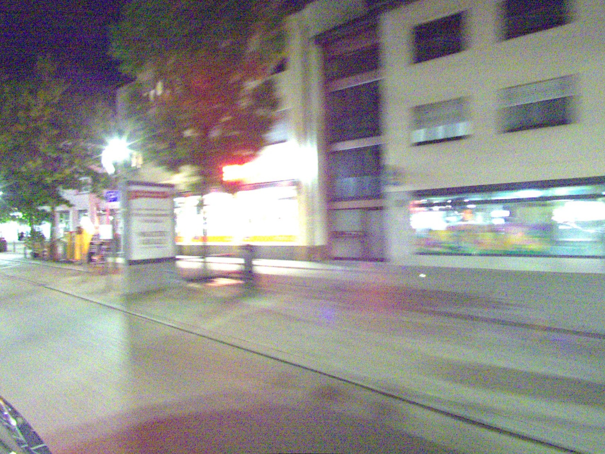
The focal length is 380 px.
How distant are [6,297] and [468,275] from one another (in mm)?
11979

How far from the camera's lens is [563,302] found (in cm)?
704

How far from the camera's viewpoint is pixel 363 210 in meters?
15.1

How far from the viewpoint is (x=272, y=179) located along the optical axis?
16768mm

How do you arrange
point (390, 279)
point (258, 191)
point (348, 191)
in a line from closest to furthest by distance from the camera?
point (390, 279), point (348, 191), point (258, 191)

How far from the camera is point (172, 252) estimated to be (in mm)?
9592

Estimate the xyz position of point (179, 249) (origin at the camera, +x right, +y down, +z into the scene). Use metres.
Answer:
(-3.16, 0.57, 9.73)

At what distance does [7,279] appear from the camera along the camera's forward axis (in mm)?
13448

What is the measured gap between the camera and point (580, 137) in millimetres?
10382

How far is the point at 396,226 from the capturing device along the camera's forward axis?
1349 centimetres

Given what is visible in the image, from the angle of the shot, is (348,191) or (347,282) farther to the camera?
(348,191)

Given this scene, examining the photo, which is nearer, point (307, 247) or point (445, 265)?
point (445, 265)

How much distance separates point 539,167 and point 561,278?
322 centimetres

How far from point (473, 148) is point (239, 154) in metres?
7.53

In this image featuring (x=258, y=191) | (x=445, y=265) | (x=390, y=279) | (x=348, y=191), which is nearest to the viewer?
(x=390, y=279)

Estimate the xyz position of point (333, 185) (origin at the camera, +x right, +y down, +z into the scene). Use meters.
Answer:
(1.33, -1.73, 16.05)

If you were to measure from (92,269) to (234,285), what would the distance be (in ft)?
29.1

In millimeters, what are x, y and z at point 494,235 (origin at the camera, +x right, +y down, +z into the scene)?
(5993, 259, 11711)

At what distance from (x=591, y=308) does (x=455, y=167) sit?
21.9ft

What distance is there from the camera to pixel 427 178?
12.8 metres

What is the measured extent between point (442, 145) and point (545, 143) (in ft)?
9.61

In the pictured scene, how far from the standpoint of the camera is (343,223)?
15.7 metres
